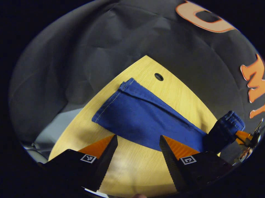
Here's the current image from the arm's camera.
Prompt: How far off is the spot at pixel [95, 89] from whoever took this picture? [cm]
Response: 73.0

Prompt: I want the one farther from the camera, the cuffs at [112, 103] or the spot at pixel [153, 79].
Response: spot at pixel [153, 79]

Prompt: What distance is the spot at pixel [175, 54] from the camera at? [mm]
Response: 416

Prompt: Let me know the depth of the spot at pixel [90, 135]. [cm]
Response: 18.4

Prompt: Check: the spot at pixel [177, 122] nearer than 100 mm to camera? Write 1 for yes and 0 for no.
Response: 0

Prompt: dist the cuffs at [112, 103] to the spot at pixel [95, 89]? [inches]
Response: 22.2

